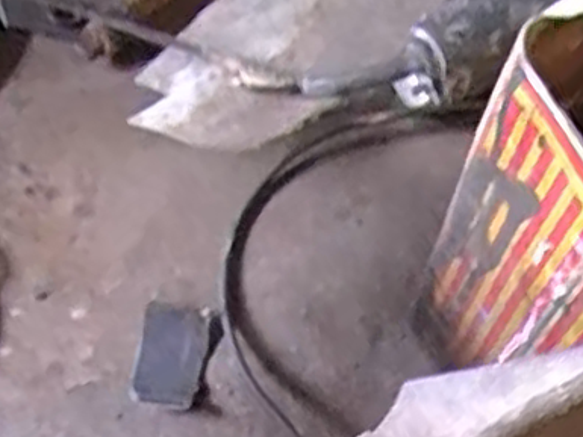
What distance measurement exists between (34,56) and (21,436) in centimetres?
22.8

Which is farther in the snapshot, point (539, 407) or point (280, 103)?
point (280, 103)

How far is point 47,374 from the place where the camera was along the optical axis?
505 millimetres

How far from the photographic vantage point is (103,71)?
0.58 m

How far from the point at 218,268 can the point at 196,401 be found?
2.87 inches

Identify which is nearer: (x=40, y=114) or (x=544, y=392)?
(x=544, y=392)

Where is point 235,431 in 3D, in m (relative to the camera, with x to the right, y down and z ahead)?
(-0.028, 0.108, 0.494)

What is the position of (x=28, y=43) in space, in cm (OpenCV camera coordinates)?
(-16.1, -10.7, 59.2)

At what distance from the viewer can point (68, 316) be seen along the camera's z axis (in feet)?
1.69

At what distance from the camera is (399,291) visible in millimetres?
515

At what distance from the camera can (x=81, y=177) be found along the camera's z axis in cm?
55.5

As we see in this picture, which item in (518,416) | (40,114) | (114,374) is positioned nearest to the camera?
(518,416)

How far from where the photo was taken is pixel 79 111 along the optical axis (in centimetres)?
56.8

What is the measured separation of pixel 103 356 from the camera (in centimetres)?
50.7

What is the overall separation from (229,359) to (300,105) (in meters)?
0.15

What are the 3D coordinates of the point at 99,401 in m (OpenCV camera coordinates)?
(-0.098, 0.094, 0.497)

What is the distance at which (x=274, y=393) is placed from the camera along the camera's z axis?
19.72 inches

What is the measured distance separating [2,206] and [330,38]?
0.723ft

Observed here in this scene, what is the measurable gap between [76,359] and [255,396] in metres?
0.10

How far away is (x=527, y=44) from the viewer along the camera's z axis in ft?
1.02

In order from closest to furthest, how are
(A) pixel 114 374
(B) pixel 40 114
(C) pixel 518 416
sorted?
1. (C) pixel 518 416
2. (A) pixel 114 374
3. (B) pixel 40 114

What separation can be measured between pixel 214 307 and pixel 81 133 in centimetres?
13.4

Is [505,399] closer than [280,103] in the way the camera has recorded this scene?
Yes
